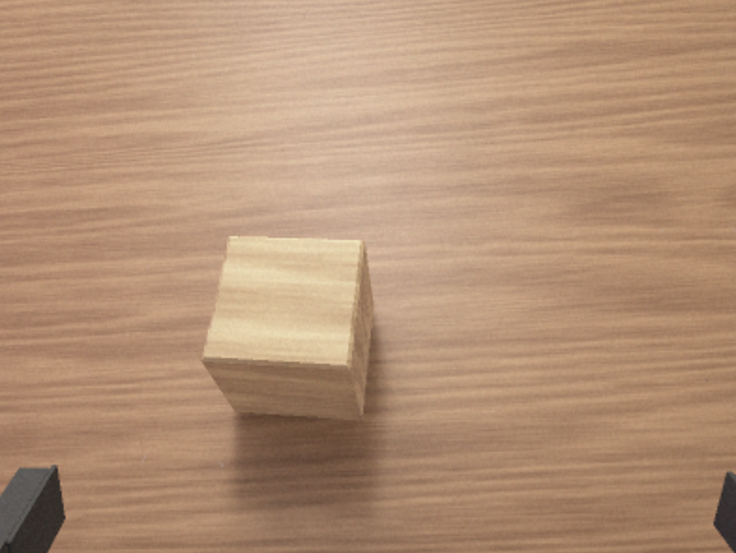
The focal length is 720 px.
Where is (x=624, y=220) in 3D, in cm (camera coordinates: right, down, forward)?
(8.1, -1.8, 23.3)

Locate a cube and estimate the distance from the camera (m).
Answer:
[293, 327], 0.179 m

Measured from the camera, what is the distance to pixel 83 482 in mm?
201

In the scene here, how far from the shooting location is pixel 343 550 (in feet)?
0.61

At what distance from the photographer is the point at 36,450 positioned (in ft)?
0.68

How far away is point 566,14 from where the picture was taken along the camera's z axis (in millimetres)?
282

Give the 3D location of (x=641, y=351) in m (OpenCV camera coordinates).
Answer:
(0.078, 0.021, 0.210)

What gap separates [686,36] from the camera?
27.1cm

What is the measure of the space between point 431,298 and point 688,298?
0.07 m

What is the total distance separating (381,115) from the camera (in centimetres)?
26.4

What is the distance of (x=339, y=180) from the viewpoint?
0.25 meters

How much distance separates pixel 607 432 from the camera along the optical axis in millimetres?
198
